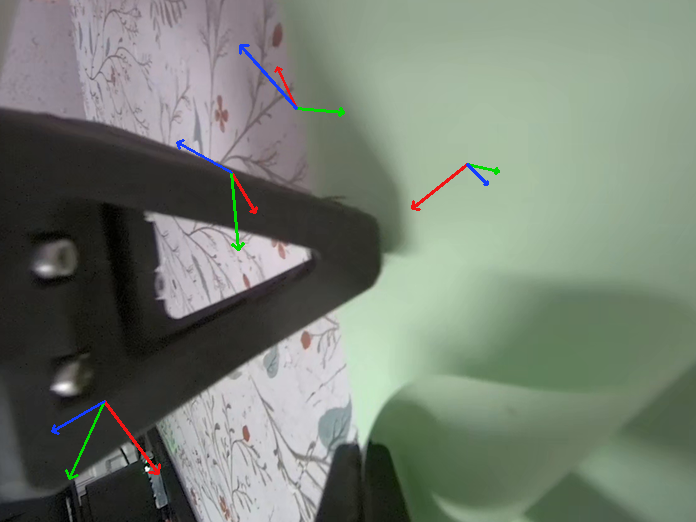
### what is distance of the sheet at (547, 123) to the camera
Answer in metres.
The sheet at (547, 123) sits about 0.064 meters away.

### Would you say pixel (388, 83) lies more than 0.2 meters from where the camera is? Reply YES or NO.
NO

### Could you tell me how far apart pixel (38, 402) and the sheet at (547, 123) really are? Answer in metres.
About 0.097 meters.

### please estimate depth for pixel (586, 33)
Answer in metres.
I'd say 0.057 meters.

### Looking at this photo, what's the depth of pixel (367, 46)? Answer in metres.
I'd estimate 0.094 meters.

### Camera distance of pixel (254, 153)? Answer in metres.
The depth is 0.160 meters.

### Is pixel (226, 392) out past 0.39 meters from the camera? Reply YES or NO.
NO

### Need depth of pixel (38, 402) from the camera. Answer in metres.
0.078 meters from the camera.

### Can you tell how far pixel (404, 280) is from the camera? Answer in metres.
0.105 meters from the camera.

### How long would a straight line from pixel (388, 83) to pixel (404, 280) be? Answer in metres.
roughly 0.044 meters

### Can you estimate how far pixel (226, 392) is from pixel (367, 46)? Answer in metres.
approx 0.204 meters

